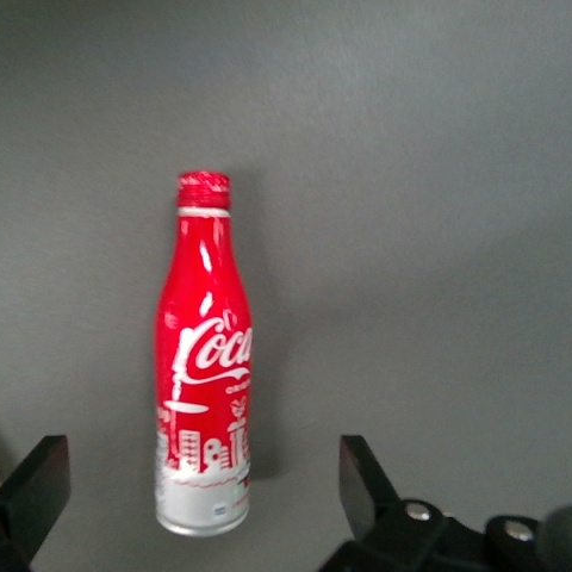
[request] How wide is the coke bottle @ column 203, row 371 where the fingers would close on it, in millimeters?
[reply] 49 millimeters
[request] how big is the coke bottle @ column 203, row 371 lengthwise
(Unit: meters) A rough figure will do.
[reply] 0.19 meters
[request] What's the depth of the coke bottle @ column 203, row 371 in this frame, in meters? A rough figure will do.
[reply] 0.22 meters
